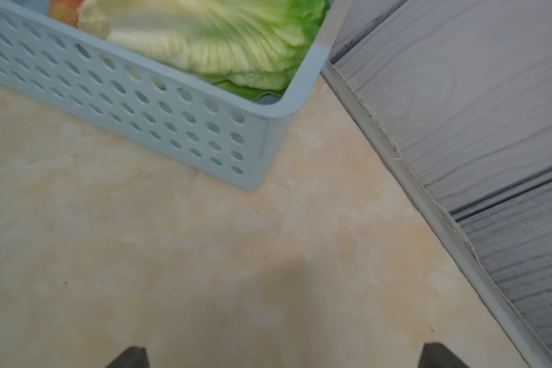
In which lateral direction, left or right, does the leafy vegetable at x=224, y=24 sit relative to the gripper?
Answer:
left
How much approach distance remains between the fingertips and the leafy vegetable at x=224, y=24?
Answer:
around 136 millimetres
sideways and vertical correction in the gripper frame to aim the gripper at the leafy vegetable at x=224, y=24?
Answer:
left: 37 millimetres, then up: 97 millimetres
